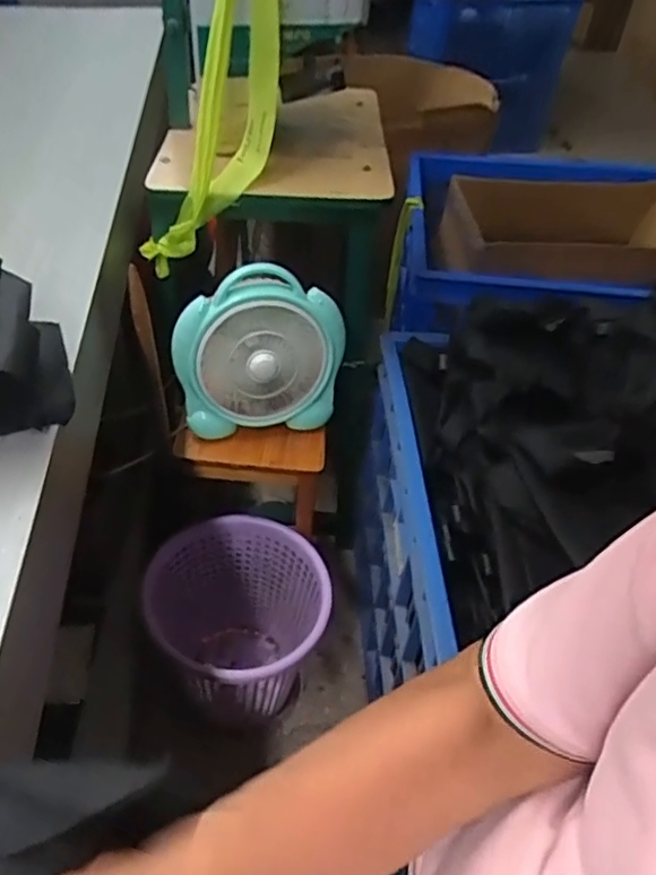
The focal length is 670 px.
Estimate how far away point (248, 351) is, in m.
0.904
